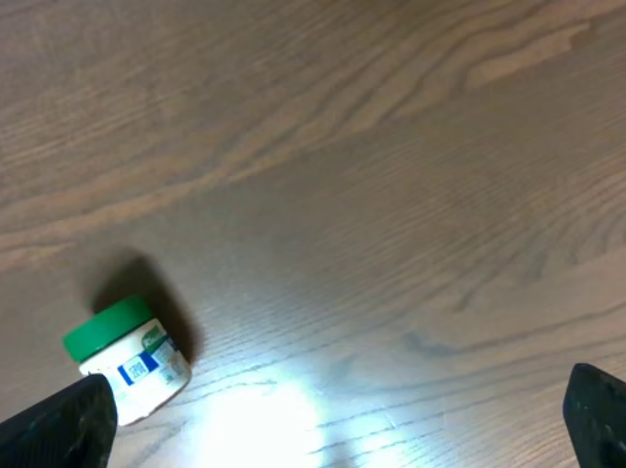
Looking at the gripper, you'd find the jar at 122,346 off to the left in this shot.
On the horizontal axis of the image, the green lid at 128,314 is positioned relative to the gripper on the left.
